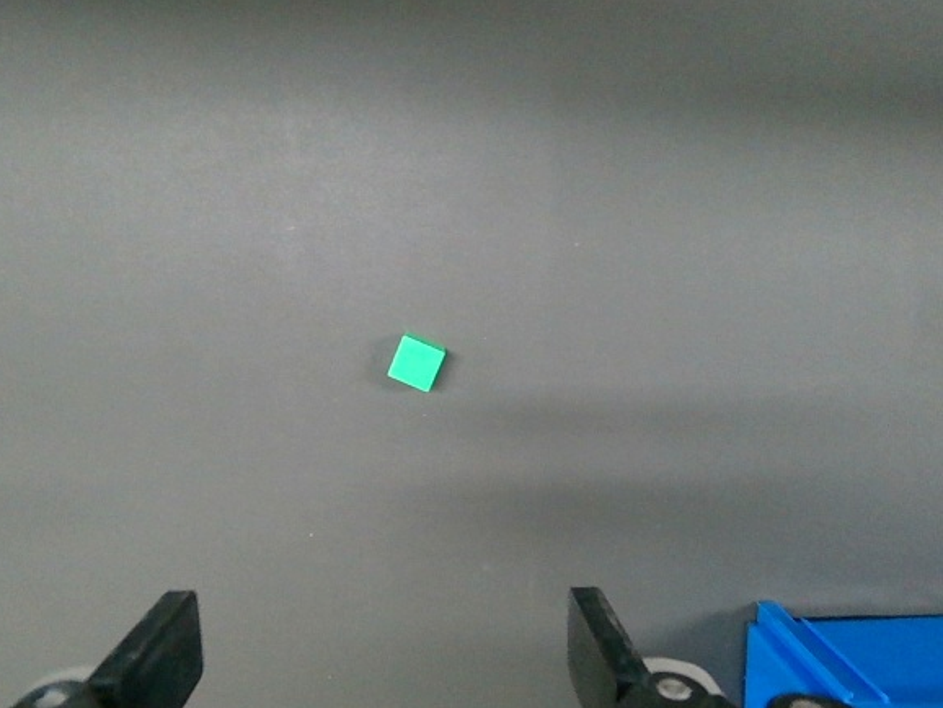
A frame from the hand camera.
| the green cube real width (inches) | 1.5 |
| the green cube camera distance (inches) | 20.4 |
